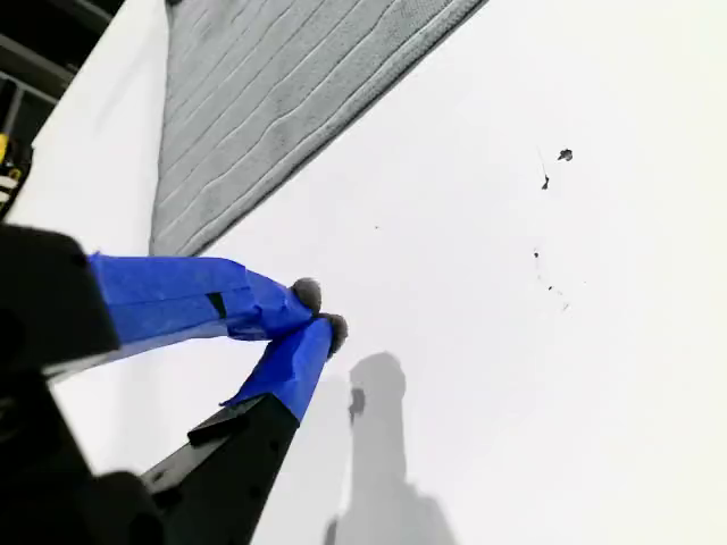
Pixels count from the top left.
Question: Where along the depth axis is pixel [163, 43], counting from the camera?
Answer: Around 43.4 cm.

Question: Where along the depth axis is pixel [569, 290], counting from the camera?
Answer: Around 12.3 cm.

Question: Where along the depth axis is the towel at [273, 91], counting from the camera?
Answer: Around 26.8 cm.

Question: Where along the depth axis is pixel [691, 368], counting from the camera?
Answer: Around 10.2 cm.

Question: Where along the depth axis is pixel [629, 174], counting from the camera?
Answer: Around 12.1 cm.

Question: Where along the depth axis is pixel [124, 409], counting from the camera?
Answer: Around 25.8 cm.

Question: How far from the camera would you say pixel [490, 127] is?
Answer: Maybe 15.4 cm.

